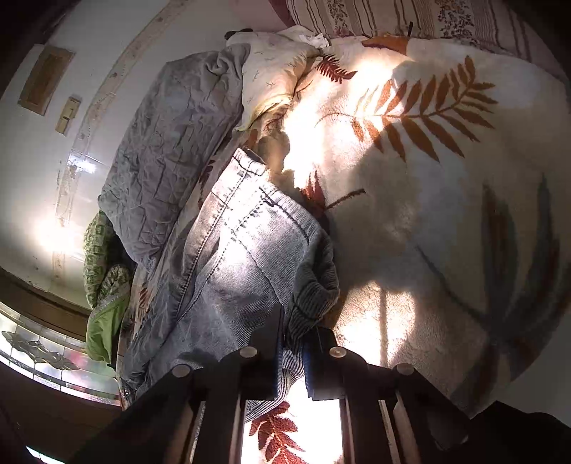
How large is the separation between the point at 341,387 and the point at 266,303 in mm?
108

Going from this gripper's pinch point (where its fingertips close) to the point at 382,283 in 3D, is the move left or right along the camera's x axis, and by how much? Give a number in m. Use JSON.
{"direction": "right", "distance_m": 0.053}

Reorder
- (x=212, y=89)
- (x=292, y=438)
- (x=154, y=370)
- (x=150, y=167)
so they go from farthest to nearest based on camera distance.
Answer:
(x=150, y=167)
(x=212, y=89)
(x=154, y=370)
(x=292, y=438)

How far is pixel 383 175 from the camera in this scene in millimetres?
141

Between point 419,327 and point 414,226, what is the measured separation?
5.9 centimetres

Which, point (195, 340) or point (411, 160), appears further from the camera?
point (195, 340)

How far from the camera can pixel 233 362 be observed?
75 millimetres

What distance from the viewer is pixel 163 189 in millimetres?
446

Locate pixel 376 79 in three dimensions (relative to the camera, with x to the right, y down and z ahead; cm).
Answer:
(9.7, -19.2, 17.4)

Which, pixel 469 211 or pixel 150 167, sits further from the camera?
pixel 150 167

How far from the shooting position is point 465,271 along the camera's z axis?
0.291 feet

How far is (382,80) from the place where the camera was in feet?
0.55

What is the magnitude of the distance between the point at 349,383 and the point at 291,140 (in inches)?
10.62

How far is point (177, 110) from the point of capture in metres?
0.37

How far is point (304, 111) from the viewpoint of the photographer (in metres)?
0.26

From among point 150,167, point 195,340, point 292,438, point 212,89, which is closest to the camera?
point 292,438

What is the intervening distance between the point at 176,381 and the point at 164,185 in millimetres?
500

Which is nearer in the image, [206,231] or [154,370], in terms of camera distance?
[206,231]

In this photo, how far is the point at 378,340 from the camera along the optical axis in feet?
0.36

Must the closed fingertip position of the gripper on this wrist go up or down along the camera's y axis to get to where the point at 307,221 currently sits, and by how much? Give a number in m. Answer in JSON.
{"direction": "up", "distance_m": 0.061}

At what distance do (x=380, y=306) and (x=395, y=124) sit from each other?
0.14 m

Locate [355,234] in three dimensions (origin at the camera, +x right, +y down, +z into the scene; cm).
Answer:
(4.5, -1.2, 14.3)

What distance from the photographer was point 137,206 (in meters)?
0.46

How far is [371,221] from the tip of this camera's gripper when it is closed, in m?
0.08

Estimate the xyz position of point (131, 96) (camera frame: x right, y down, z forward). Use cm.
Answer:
(-64.2, -63.2, 53.9)

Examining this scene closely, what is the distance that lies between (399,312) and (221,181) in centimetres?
23.4

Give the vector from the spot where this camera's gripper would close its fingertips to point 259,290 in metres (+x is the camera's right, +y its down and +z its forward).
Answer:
(-0.026, -0.004, 0.049)
